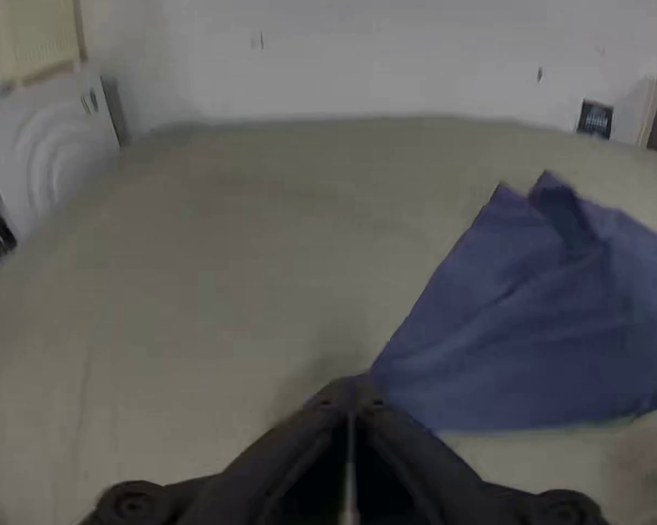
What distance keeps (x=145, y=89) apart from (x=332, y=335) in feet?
4.064

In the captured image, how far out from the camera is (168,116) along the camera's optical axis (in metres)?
1.025

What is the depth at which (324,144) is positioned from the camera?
2.165 ft

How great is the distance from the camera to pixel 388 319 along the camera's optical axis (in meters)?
0.269

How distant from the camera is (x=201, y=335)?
27.2 cm

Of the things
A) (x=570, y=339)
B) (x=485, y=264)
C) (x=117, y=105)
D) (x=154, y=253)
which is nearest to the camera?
(x=570, y=339)

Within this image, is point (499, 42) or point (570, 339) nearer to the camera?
point (570, 339)

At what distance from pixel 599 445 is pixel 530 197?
0.380m

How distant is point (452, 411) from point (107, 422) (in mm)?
282

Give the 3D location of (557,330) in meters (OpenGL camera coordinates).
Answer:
(0.214, -0.066, -0.233)

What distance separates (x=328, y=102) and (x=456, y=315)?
91.3 centimetres

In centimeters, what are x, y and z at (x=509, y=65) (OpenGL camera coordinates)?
(59.1, 66.3, -77.4)

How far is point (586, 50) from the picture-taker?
2.152ft

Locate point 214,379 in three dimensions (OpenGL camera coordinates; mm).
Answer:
(-96, -97, -236)

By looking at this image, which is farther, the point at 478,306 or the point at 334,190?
the point at 334,190

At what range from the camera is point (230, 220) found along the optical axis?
0.415m

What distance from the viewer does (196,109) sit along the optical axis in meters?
1.001

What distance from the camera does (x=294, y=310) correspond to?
286 millimetres

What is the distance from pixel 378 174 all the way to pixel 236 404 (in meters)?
0.413

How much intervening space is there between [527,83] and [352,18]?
2.073 ft

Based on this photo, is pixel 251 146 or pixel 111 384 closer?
pixel 111 384

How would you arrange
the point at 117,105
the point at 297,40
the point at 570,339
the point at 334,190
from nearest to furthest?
the point at 570,339 → the point at 334,190 → the point at 297,40 → the point at 117,105

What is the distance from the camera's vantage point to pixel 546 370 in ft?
0.682
